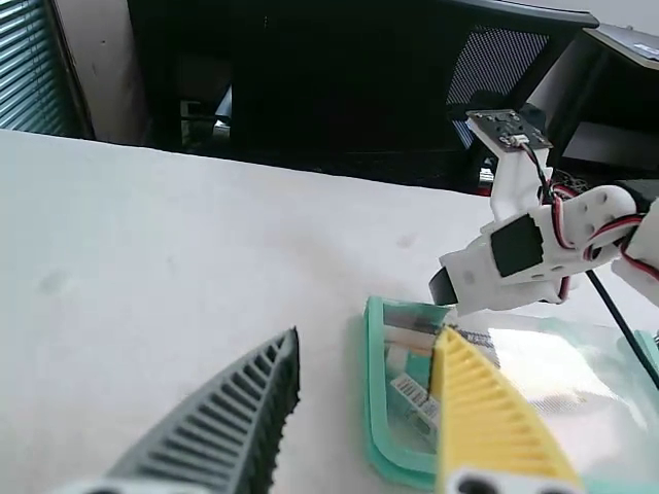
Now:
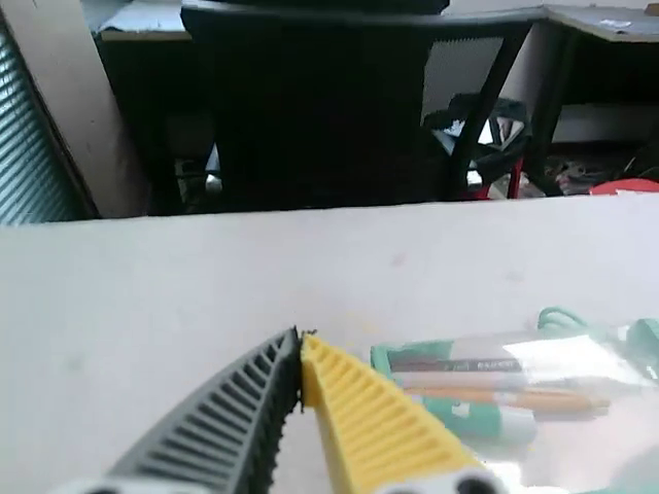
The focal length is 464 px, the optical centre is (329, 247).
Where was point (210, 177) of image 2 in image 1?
[219, 123]
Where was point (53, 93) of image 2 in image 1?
[68, 3]
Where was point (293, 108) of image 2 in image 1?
[319, 67]
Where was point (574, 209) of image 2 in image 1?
hidden
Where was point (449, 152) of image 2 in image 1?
[466, 145]
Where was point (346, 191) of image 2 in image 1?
[354, 165]
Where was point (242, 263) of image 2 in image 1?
[241, 217]
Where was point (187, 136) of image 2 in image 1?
[198, 78]
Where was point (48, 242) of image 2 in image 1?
[40, 156]
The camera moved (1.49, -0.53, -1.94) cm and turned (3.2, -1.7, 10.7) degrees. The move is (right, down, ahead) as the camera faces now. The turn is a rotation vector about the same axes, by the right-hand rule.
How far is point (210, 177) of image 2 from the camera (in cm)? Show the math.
Same point in image 1: (219, 123)
Lens distortion: small
Corrected for the turn = (219, 123) rotated by (-3.2, 1.7, -10.7) degrees = (216, 172)
Disparity in x = 216 − 210 = 6 px, too small to triangulate
Depth by eye ≈ 86.8 cm
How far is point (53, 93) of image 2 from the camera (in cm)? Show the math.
Same point in image 1: (68, 3)
Lens distortion: small
Corrected for the turn = (68, 3) rotated by (-3.2, 1.7, -10.7) degrees = (55, 87)
Disparity in y = 87 − 93 = -6 px, too small to triangulate
Depth by eye ≈ 100.5 cm
